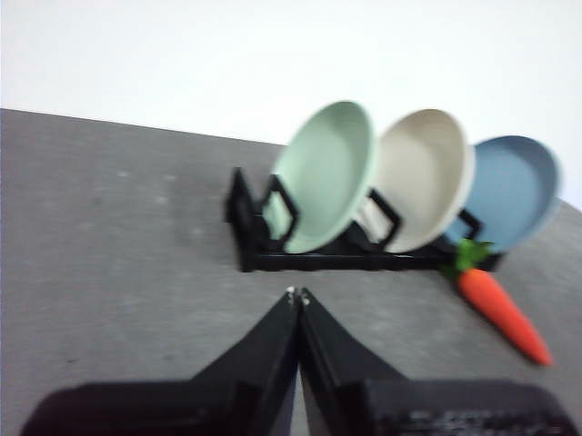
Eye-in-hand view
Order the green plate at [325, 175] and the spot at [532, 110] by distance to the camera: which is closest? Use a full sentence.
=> Between the green plate at [325, 175] and the spot at [532, 110], the one more in the foreground is the green plate at [325, 175].
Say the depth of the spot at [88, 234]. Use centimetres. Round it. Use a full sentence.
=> The z-distance from the camera to the spot at [88, 234] is 47 centimetres.
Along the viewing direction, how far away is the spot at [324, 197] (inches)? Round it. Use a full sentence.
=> The z-distance from the camera to the spot at [324, 197] is 21 inches.
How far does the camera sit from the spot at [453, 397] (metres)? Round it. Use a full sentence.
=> From where the picture was taken, the spot at [453, 397] is about 0.05 metres away.
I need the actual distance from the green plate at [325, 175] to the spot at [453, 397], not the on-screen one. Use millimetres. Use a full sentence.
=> As the crow flies, the green plate at [325, 175] to the spot at [453, 397] is 505 millimetres.
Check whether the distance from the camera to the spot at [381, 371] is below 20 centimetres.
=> Yes.
